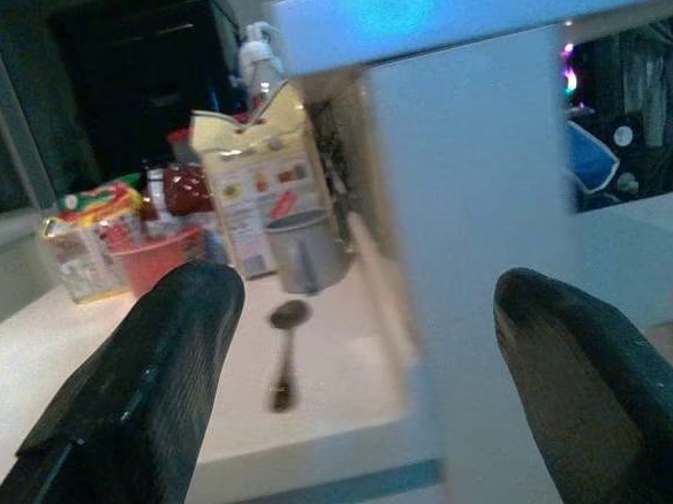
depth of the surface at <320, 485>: 316 millimetres
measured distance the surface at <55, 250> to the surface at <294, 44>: 616 millimetres
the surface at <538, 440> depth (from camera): 89 millimetres
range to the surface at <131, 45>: 798 millimetres
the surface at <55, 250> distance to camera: 686 millimetres
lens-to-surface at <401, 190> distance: 248 millimetres
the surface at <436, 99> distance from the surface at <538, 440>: 185 millimetres
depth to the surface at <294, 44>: 222 millimetres
